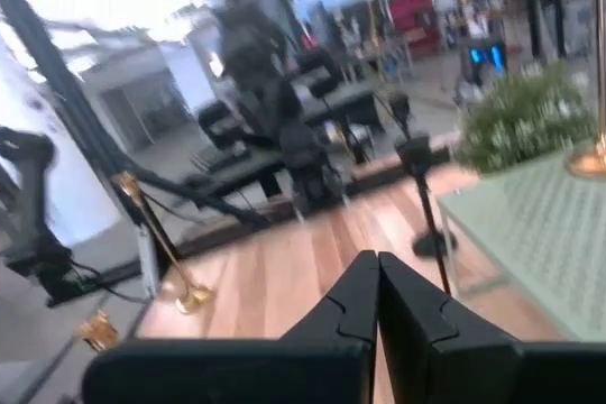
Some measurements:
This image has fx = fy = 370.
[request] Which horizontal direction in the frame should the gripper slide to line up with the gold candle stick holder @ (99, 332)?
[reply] left
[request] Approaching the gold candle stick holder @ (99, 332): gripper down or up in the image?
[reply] down
